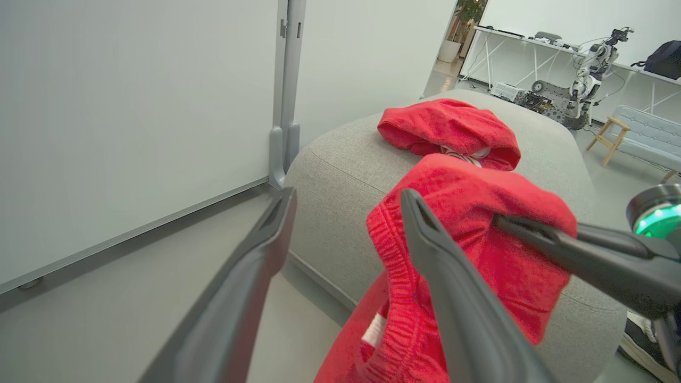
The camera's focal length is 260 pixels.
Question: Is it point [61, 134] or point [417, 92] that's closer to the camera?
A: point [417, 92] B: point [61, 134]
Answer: B

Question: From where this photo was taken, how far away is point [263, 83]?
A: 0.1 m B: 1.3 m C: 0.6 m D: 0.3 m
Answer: C

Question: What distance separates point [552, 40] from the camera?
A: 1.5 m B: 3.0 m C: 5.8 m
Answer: B

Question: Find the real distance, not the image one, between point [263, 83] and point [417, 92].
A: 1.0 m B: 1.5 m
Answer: A

